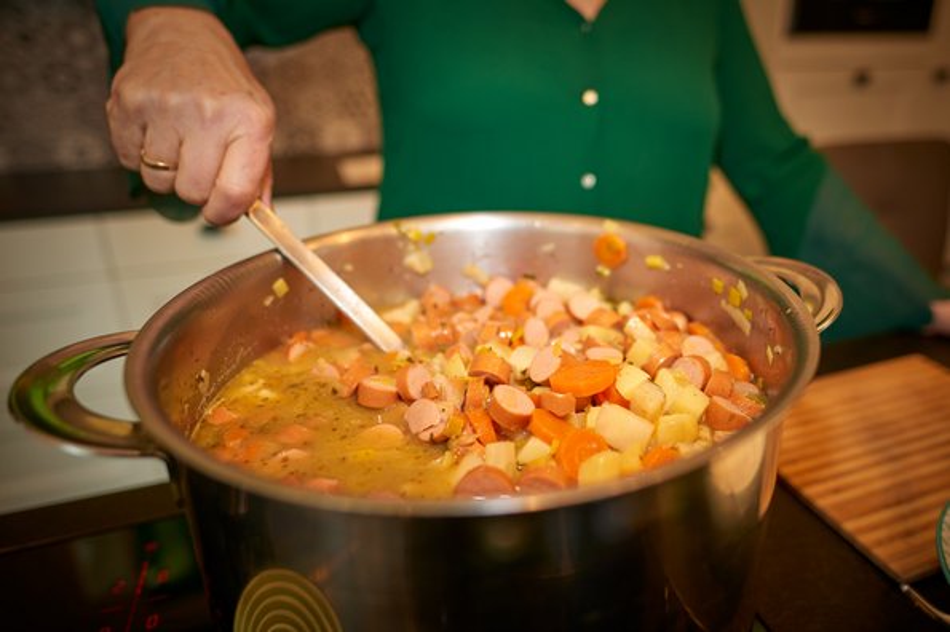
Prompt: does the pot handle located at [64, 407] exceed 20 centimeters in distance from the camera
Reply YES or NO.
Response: YES

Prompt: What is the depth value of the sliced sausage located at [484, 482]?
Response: 42.8 centimeters

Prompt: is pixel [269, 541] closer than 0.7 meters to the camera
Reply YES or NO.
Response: YES

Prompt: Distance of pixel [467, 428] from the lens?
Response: 52.3 centimeters

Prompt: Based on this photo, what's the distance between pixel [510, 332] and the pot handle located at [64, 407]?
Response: 30.7 centimeters

